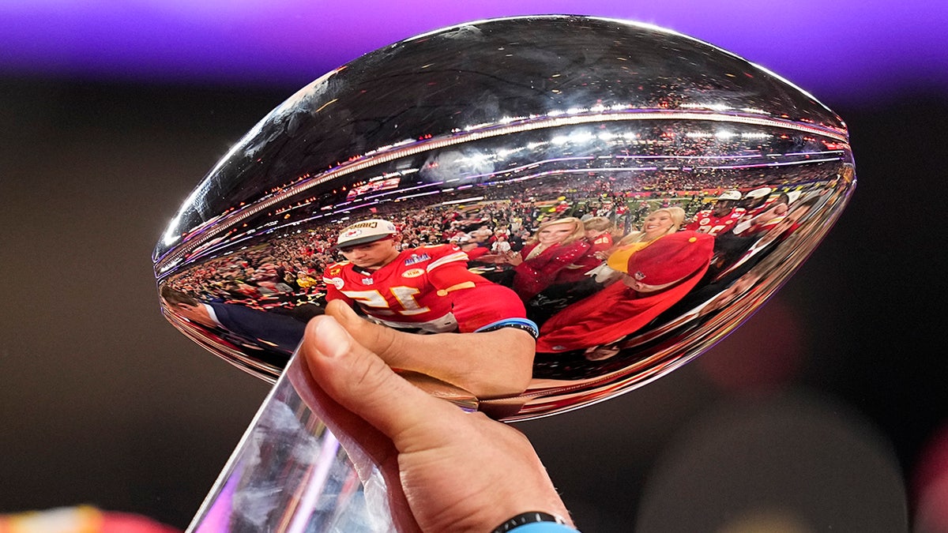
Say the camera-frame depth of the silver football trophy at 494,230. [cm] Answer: 41.1 cm
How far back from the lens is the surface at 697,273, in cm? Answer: 45.2 cm
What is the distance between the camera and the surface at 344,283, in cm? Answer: 42.3 cm
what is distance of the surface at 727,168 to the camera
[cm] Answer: 43.1 cm
